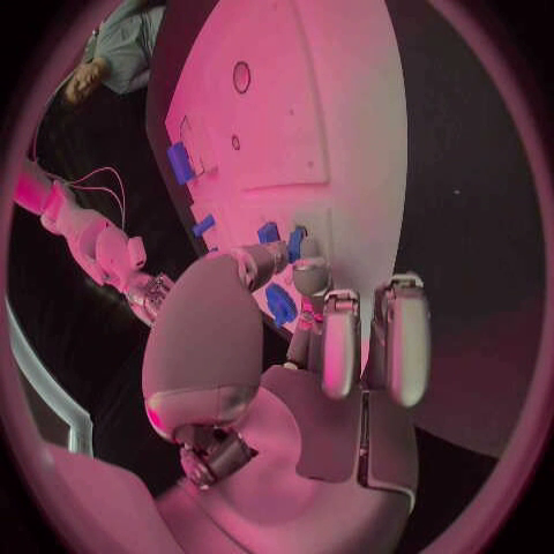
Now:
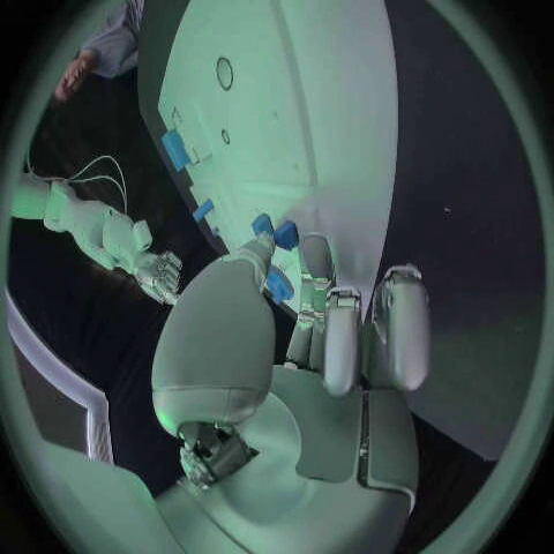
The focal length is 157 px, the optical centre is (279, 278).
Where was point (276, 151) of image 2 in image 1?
[290, 151]
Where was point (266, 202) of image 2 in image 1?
[273, 209]
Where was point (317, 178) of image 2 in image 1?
[331, 177]
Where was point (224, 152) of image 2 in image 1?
[232, 159]
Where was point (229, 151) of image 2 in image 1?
[238, 157]
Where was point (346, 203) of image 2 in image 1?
[360, 200]
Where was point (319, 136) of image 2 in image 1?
[333, 135]
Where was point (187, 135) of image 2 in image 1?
[195, 143]
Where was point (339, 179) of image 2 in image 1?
[353, 175]
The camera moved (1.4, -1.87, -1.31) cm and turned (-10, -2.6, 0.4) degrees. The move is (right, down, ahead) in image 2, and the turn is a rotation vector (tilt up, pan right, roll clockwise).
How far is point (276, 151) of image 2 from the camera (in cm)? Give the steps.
In image 1: (290, 151)
Lens distortion: too large to triangulate
Depth ≈ 10.0 cm
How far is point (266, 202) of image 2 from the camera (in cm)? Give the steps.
In image 1: (273, 209)
Lens distortion: too large to triangulate
Depth ≈ 15.3 cm
